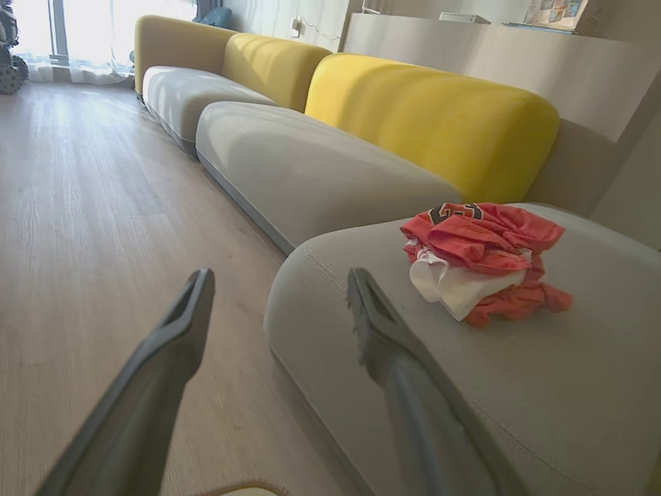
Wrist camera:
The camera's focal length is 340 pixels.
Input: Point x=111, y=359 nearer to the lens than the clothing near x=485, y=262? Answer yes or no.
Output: No.
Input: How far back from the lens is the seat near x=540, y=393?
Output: 41.1 cm.
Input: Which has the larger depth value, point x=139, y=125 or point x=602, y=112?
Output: Point x=139, y=125.
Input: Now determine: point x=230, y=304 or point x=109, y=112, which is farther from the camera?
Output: Point x=109, y=112.
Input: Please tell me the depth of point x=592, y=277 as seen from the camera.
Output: 71.1 cm.
